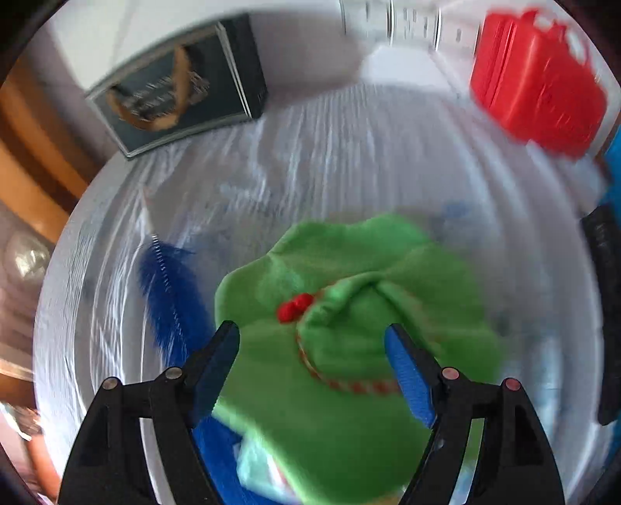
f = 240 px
> Compute the norm of the vector from the green cloth @ 349,330 to the blue feathery brush @ 170,296.
a. 30.3 cm
b. 15.4 cm
b. 15.4 cm
> Estimate how far from the lens the green cloth @ 349,330 is.
a. 8.0 cm
b. 2.5 cm
c. 14.3 cm
d. 4.5 cm
c. 14.3 cm
> the depth at the plastic-covered table @ 310,155?
a. 15.9 cm
b. 26.1 cm
b. 26.1 cm
> Between point 456,96 and the blue feathery brush @ 170,296, which is further from where the shot was taken?
a. point 456,96
b. the blue feathery brush @ 170,296
a. point 456,96
> Out of point 321,281 and point 443,142, which one is the farther away?
a. point 321,281
b. point 443,142
b. point 443,142
> Find the depth of point 168,114.
a. 10.2 cm
b. 16.2 cm
c. 25.9 cm
c. 25.9 cm
> Estimate the camera's range to point 331,377.
a. 12.7 cm
b. 7.4 cm
a. 12.7 cm
